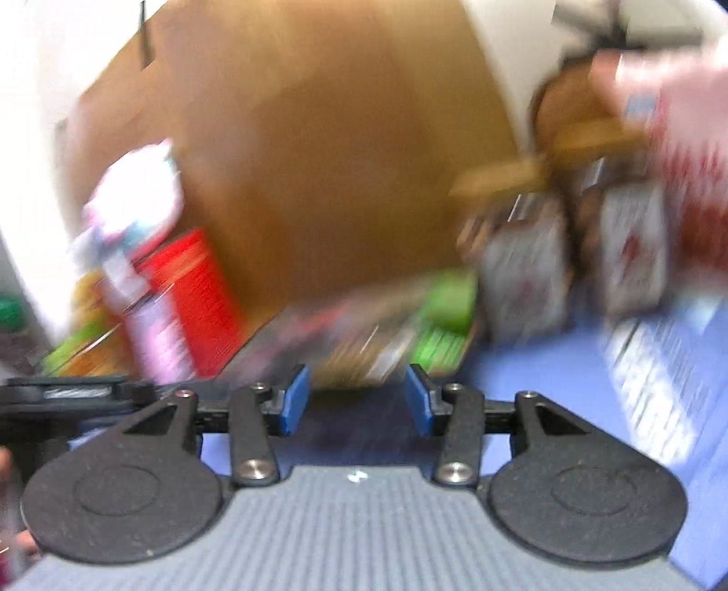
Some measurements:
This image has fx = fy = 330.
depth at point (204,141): 15.7 inches
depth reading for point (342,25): 11.1 inches
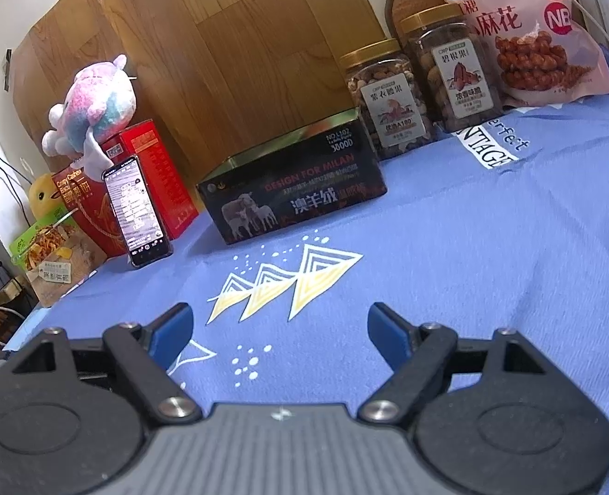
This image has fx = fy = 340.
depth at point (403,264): 9.5 inches
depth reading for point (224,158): 23.4 inches
